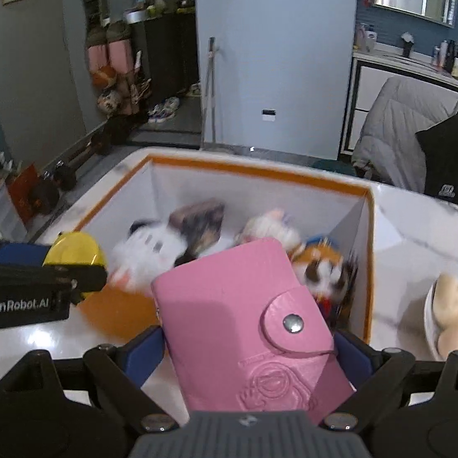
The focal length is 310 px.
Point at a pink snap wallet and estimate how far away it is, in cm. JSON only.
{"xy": [243, 315], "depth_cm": 11.2}
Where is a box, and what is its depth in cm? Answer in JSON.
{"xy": [260, 175], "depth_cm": 35.3}
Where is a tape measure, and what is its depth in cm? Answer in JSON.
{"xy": [77, 248], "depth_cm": 18.3}
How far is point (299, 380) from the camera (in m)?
0.10
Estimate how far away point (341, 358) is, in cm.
10.7
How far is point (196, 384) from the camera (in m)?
0.10
